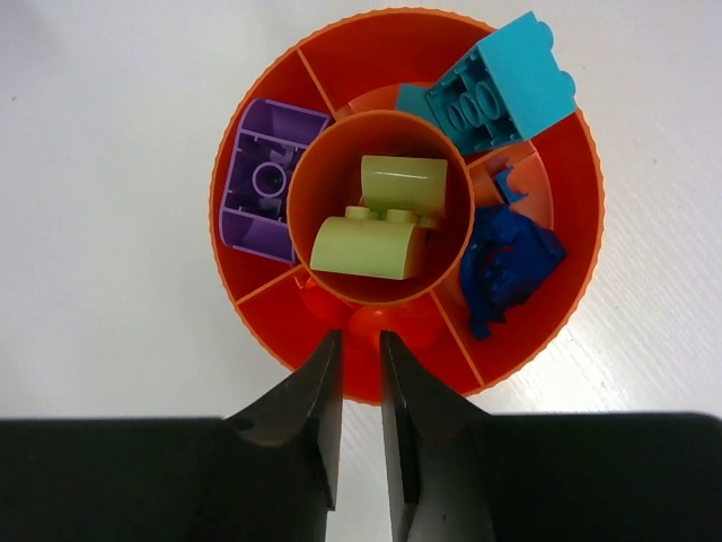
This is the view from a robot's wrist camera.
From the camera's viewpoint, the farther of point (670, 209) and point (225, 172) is point (670, 209).
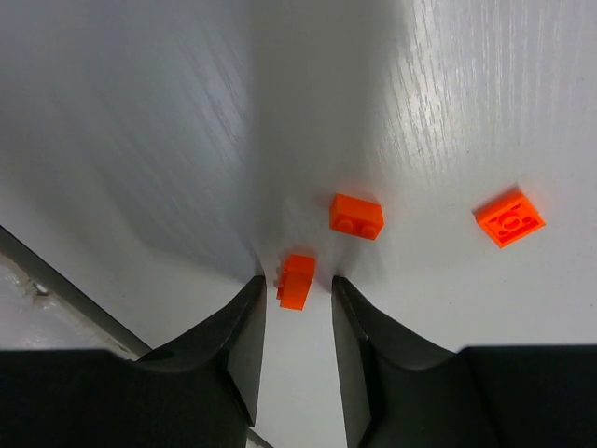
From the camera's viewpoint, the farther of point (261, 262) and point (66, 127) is point (261, 262).
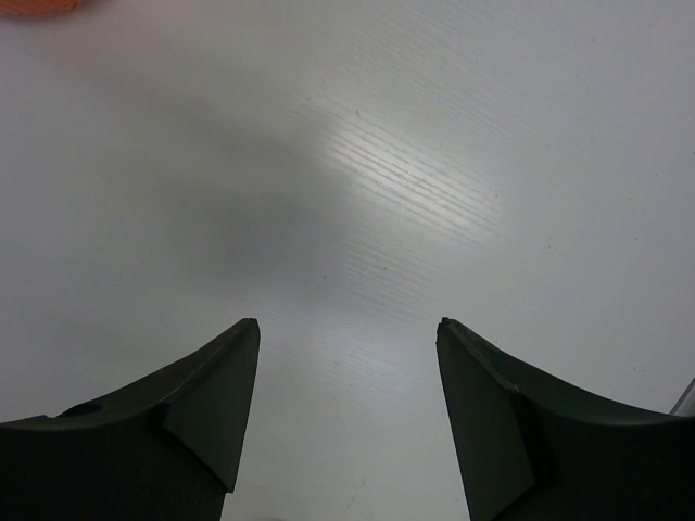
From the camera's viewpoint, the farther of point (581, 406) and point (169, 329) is point (169, 329).
